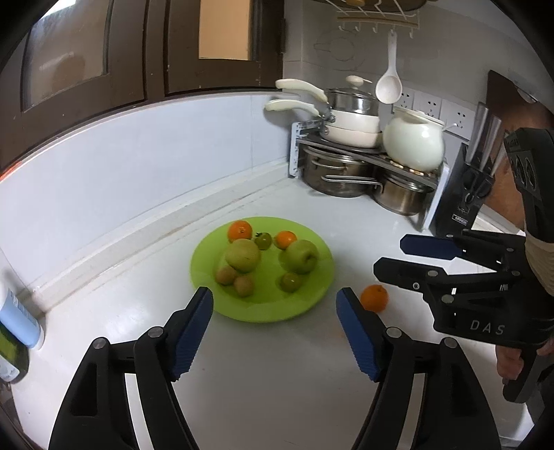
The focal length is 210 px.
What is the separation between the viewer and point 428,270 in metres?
0.106

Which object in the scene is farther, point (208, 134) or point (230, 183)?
point (230, 183)

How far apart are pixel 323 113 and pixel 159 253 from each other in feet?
1.657

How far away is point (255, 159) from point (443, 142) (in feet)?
1.505

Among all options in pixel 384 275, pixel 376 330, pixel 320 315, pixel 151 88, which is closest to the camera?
pixel 376 330

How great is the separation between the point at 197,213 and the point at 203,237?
71mm

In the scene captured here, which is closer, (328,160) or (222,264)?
(222,264)

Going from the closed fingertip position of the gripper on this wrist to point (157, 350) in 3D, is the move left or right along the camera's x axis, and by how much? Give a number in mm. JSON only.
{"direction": "left", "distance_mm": 44}

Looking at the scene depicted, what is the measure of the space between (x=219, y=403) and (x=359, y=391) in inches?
6.20

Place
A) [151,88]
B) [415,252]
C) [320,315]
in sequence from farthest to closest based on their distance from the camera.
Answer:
[151,88]
[320,315]
[415,252]

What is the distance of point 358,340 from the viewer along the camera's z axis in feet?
0.255

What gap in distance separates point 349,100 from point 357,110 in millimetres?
33

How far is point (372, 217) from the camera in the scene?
1.522ft

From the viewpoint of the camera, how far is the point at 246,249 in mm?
302

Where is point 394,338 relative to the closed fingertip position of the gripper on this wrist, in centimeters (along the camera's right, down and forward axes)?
(4.7, 0.6, -6.4)

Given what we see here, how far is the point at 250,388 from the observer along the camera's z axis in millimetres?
189

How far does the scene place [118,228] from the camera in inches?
12.39

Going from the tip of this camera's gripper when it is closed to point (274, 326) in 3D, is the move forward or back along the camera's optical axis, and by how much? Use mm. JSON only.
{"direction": "forward", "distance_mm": 126}

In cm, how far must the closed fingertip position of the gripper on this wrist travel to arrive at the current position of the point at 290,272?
16.5

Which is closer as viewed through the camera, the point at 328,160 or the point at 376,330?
the point at 376,330

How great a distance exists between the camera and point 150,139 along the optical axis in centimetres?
29.7

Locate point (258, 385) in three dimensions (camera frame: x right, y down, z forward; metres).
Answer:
(-0.018, 0.167, 0.193)

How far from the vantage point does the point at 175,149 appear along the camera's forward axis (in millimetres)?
345

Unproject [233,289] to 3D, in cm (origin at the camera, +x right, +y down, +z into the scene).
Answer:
(-5.8, 7.8, 29.3)

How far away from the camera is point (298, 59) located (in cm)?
45.1

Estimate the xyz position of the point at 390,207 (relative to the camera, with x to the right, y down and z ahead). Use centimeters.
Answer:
(29.9, -6.9, 48.8)

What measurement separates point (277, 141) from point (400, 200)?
0.359 m
